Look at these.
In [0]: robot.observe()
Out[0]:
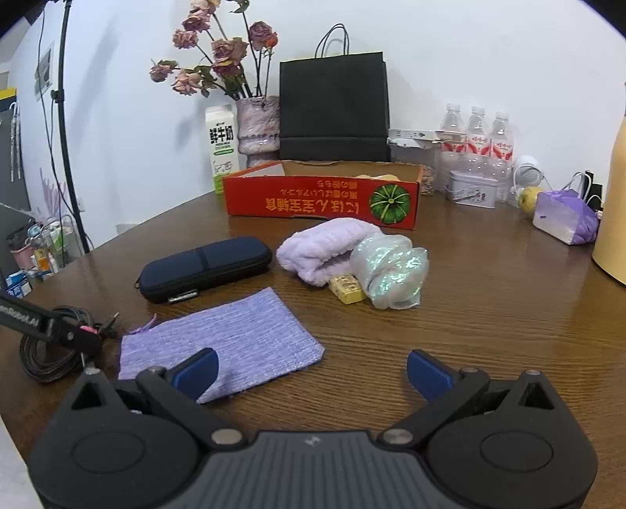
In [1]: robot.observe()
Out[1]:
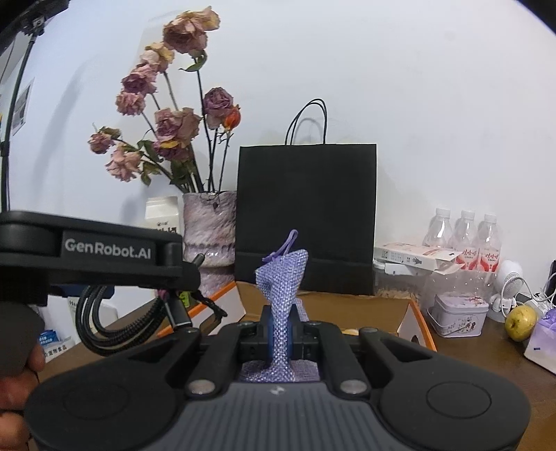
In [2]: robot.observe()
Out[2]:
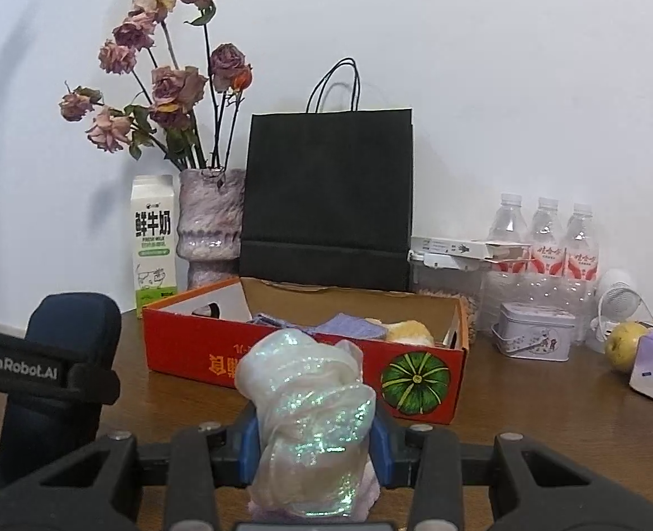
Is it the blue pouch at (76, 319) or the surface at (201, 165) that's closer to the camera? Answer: The blue pouch at (76, 319)
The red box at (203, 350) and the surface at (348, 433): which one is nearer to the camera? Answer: The surface at (348, 433)
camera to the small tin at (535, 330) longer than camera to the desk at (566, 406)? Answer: Yep
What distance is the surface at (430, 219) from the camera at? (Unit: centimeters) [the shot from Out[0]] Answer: 43.7 cm
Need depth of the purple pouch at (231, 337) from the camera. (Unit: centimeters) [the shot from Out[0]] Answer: 20.5 cm
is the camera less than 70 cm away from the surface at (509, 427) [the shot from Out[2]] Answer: Yep
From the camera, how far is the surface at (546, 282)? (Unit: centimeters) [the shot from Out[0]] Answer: 25.5 cm
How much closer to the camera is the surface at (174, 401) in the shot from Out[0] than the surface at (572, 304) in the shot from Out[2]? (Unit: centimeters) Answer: 48.7 cm
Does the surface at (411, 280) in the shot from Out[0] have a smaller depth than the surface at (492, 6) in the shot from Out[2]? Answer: Yep
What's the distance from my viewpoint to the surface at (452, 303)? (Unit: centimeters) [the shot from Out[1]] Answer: 37.9 cm
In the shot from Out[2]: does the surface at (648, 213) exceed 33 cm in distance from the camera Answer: Yep
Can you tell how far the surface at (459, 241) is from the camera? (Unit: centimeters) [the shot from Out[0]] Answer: 35.7 cm
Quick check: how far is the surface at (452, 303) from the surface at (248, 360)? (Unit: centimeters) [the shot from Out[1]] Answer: 43.8 cm
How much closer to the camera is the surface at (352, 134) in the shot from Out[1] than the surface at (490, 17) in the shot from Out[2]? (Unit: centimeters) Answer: 10.0 cm
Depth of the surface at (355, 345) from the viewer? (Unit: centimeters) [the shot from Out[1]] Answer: 8.3 cm
